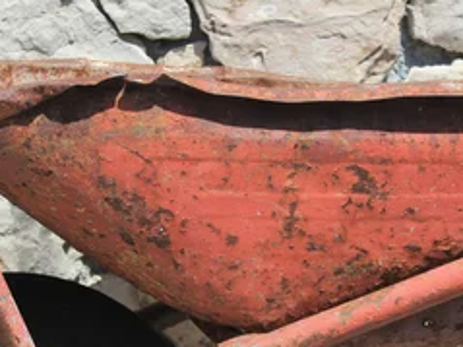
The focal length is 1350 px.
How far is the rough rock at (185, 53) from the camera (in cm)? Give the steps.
Opposite edges: (159, 57), (206, 57)
True size ≈ 10.0 cm
Size in pixels = 206 − 159 = 47 px
Depth = focal length × true size / size in pixels = 1350 × 10.0 / 47 = 287.2 cm
